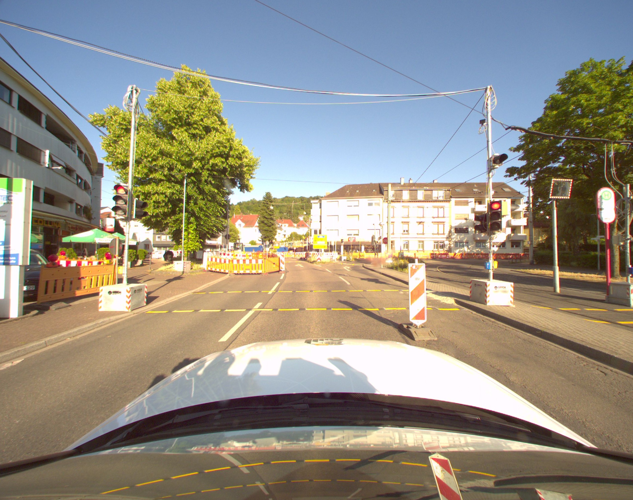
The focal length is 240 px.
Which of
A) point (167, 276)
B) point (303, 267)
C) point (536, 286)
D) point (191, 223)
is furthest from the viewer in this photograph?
point (303, 267)

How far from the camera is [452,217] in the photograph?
4683 cm

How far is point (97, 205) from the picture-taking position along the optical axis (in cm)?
3153

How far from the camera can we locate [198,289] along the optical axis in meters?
9.95

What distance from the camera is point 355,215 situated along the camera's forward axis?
160 feet

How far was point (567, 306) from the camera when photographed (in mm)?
6978

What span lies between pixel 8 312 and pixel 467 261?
40.9 meters

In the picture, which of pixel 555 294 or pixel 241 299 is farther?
pixel 555 294

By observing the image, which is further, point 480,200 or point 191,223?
point 480,200

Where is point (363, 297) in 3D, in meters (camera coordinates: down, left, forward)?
(1.55, -1.39, 7.67)

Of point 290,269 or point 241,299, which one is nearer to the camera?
point 241,299

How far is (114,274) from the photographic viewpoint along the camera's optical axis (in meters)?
8.41

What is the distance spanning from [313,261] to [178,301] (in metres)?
21.1

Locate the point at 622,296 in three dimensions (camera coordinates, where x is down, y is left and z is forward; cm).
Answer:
(144, -917, 720)

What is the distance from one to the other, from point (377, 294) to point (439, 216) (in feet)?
147

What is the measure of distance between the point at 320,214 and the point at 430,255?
2311 cm

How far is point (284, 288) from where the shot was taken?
9.38m

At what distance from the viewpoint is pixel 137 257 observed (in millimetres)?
20912

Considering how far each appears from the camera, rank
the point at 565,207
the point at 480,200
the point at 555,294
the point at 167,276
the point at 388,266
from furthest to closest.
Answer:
the point at 480,200, the point at 565,207, the point at 388,266, the point at 167,276, the point at 555,294

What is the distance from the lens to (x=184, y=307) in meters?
6.54

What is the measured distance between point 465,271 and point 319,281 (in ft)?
42.1

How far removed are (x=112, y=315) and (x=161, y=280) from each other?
272 inches

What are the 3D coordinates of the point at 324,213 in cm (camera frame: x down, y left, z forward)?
(-740, -69, 5000)
